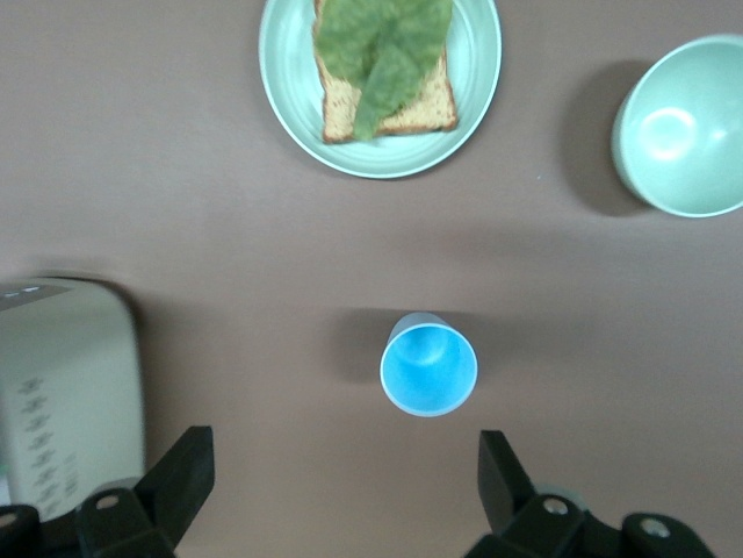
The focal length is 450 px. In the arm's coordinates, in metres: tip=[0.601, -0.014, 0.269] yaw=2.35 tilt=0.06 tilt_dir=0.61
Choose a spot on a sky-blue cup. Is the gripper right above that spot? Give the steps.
Sky-blue cup: at (430, 360)
Spot straight below the gripper: (367, 307)
Offset right in the picture ≈ 0.060 m
Offset up in the picture ≈ -0.053 m
Picture right, in the arm's axes = (cos(yaw), sin(yaw)) = (cos(2.35), sin(2.35)) = (-0.703, 0.711)
Picture up, in the arm's axes = (-sin(yaw), cos(yaw)) = (-0.711, -0.703)
Move = offset right × picture right + offset up × picture up = 0.060 × (-0.703, 0.711) + (-0.053) × (-0.711, -0.703) = (-0.004, 0.080) m
Goal = tip + move = (0.601, -0.014) + (-0.004, 0.080) = (0.597, 0.066) m
Distance to move = √((-0.004)² + 0.080²) = 0.080 m
Lined up (within 0.02 m)? 0.080 ≥ 0.02, so no
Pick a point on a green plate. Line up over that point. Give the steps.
Green plate: at (290, 76)
Spot straight below the gripper: (367, 307)
Offset right in the picture ≈ -0.061 m
Offset up in the picture ≈ 0.208 m
Picture right, in the arm's axes = (cos(yaw), sin(yaw)) = (cos(2.35), sin(2.35)) = (-0.703, 0.711)
Picture up, in the arm's axes = (-sin(yaw), cos(yaw)) = (-0.711, -0.703)
Move = offset right × picture right + offset up × picture up = -0.061 × (-0.703, 0.711) + 0.208 × (-0.711, -0.703) = (-0.105, -0.190) m
Goal = tip + move = (0.601, -0.014) + (-0.105, -0.190) = (0.496, -0.204) m
Distance to move = √((-0.105)² + (-0.190)²) = 0.217 m
Lined up before the move (within 0.02 m)? 0.217 ≥ 0.02, so no
